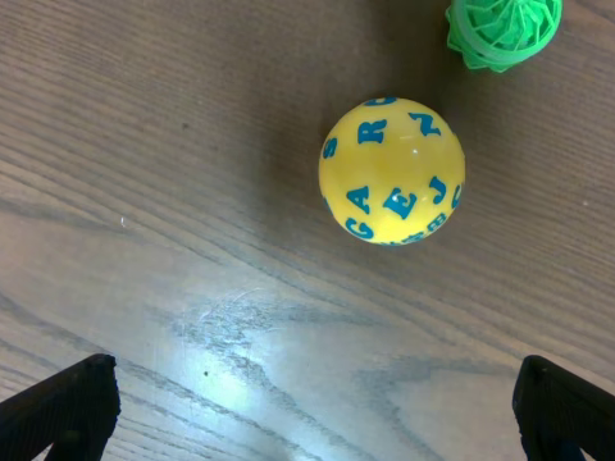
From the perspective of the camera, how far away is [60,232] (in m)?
0.23

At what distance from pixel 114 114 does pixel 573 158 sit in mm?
250

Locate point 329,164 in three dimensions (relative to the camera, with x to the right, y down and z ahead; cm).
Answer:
(1.0, -2.8, 17.8)

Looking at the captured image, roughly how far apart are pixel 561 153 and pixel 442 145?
4.07 inches

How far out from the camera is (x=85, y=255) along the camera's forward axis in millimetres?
228

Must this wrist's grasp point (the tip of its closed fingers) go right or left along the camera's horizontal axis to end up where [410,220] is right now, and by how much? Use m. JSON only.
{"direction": "right", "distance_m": 0.042}

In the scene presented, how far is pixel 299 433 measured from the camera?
0.23 metres

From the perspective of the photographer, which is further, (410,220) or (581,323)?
(581,323)

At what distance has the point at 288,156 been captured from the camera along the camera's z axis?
8.86 inches

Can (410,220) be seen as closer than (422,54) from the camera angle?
Yes

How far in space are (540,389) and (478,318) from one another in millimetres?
150

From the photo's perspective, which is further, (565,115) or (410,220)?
(565,115)

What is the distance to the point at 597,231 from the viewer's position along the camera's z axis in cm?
22.6

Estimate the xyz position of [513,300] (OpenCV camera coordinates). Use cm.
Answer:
(11.4, 3.9, 22.8)

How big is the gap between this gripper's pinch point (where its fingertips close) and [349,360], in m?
0.14

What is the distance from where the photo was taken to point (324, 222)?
0.23 meters

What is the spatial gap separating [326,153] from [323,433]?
0.16m

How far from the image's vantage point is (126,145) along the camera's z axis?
225mm

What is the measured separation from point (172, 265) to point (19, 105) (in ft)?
0.39

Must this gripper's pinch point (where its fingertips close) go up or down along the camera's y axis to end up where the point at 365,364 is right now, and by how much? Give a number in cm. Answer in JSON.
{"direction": "down", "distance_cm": 4.0}

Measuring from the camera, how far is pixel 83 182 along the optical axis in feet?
0.74

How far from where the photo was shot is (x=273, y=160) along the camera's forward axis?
0.739ft

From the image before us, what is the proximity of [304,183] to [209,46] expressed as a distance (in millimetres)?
89

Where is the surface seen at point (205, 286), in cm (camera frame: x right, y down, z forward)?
(-5.6, 3.1, 22.8)

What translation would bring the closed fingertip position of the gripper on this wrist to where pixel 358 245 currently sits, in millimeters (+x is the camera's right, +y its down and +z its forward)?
(28, -26, 132)
